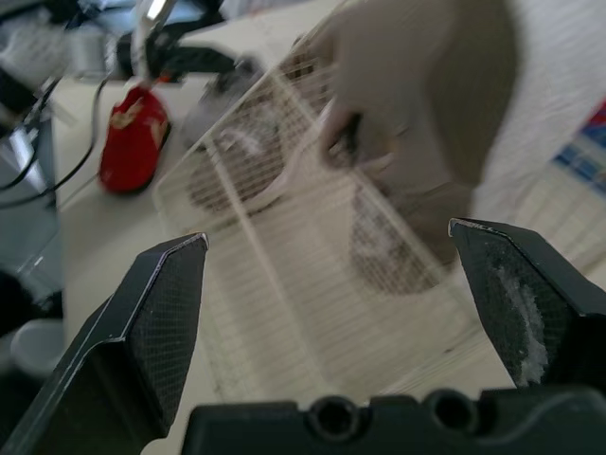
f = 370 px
Of the spot at pixel <254, 385> and the spot at pixel <517, 20>, the one with the larger depth is the spot at pixel <254, 385>.
Of the spot at pixel <44, 71> and the spot at pixel <589, 51>, the one with the larger depth is the spot at pixel <44, 71>.
Of the spot at pixel <382, 191> and the spot at pixel <337, 250>, the one with the larger depth is the spot at pixel <337, 250>.
In this image, the depth of the spot at pixel <590, 176> is roughly 431 mm.
